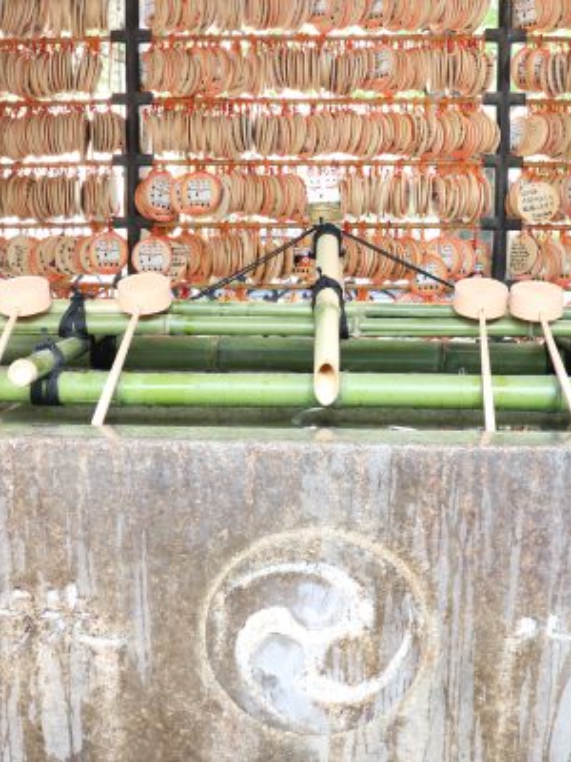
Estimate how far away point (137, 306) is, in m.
2.13
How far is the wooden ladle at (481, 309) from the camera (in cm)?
212.7
